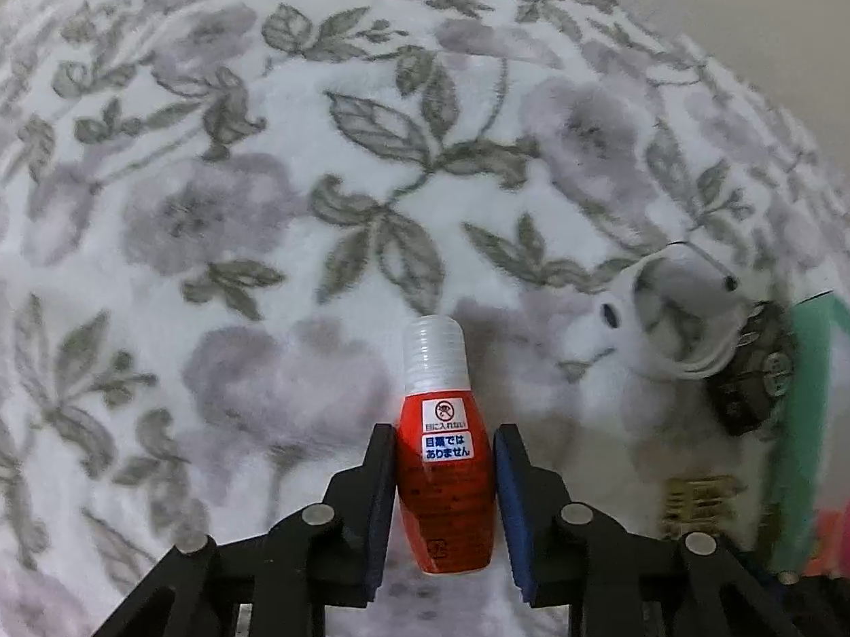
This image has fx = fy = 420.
Could a parallel gripper set to 5.3 cm close around the orange bottle?
=> yes
Which of these is closer to the viewer: the orange bottle or the floral cloth?
=> the orange bottle
